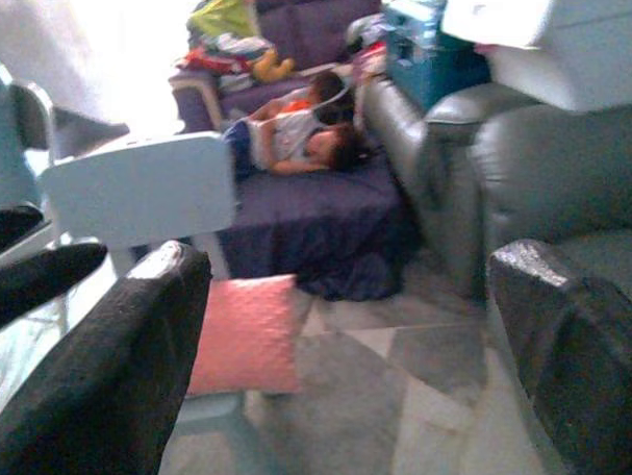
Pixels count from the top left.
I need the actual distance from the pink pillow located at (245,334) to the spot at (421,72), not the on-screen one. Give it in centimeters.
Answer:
78.0
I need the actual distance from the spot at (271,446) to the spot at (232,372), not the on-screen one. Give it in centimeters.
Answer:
33.1
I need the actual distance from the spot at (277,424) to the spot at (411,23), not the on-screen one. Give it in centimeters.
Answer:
103.4
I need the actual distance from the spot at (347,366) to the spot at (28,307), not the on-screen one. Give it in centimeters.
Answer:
92.5
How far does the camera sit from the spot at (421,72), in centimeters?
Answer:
106.2
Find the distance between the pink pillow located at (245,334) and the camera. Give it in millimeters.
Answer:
727
